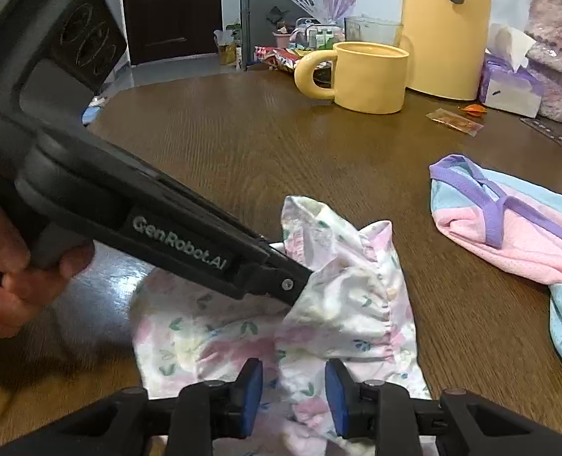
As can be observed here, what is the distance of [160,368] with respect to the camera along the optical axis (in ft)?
0.452

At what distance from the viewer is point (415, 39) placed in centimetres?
47.6

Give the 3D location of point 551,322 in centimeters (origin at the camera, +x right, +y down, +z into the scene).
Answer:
(16.4, 5.2, 17.7)

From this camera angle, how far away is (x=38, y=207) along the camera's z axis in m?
0.087

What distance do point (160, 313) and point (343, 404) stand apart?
8.7 cm

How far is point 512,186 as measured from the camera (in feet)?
0.964

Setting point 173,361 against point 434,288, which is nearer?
point 173,361

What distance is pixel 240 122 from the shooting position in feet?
1.352

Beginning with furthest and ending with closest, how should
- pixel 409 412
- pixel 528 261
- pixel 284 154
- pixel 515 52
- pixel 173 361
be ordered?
pixel 515 52, pixel 284 154, pixel 528 261, pixel 173 361, pixel 409 412

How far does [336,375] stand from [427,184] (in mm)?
237

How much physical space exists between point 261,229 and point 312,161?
4.26 inches

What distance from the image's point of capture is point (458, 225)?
0.242 metres

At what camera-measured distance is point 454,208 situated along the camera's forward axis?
253 millimetres

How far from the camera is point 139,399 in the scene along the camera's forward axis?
7.7cm

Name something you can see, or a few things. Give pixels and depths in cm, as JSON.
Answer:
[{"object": "brown wood-grain worktop", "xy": [244, 138], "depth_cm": 37.3}, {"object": "floral garment", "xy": [285, 318], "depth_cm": 13.6}, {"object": "yellow mug", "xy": [370, 76], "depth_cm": 41.0}]

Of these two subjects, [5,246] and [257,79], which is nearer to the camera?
[5,246]

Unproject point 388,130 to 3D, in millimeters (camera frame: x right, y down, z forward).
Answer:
(117, -111, 393)

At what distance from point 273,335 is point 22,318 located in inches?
4.39
